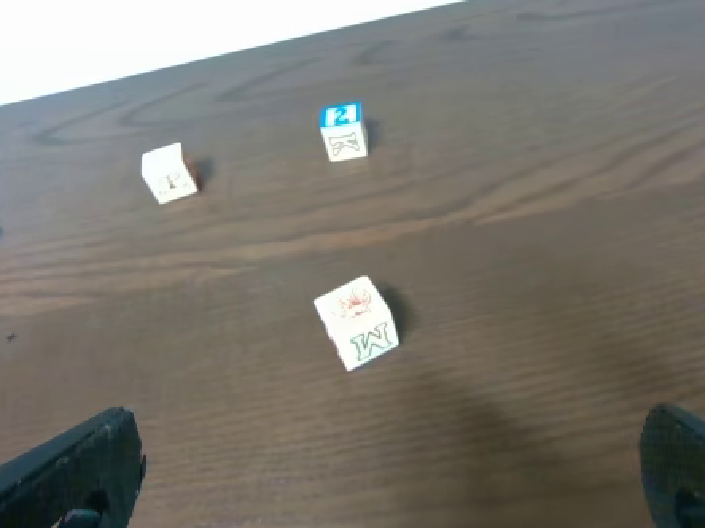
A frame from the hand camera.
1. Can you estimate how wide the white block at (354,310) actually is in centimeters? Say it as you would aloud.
three centimetres
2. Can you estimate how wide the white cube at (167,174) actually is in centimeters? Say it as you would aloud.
three centimetres
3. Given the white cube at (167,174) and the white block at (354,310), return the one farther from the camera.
the white cube
